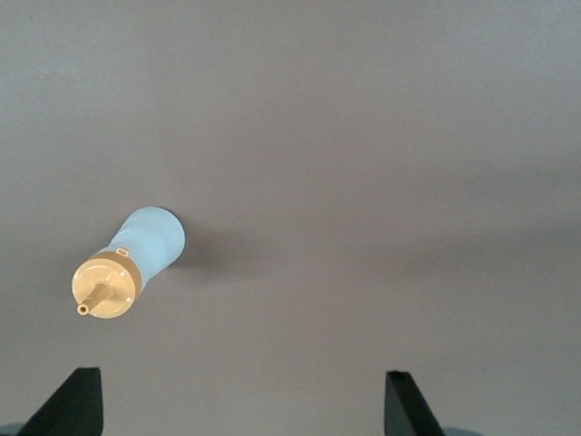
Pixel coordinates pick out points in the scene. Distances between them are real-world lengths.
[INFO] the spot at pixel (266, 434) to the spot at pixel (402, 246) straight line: 12 inches
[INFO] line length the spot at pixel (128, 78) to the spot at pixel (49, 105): 4 inches
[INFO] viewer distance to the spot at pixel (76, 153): 21 inches
